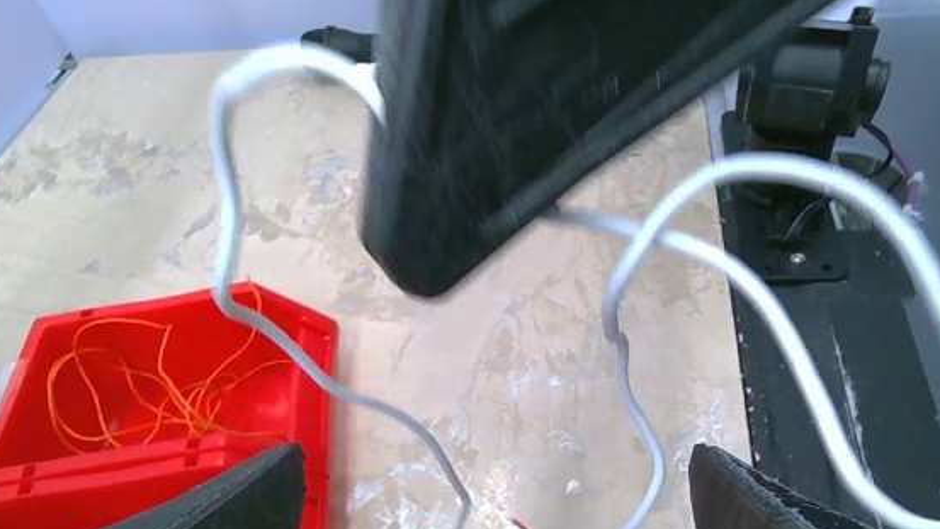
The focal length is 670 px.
Operator: Work out how far the two-compartment red bin at (53, 485) is from the camera's viewpoint. Answer in mm.
Robot: About 339 millimetres
Operator: sideways offset the two-compartment red bin at (53, 485) vs gripper
Answer in mm.
Robot: 238 millimetres left
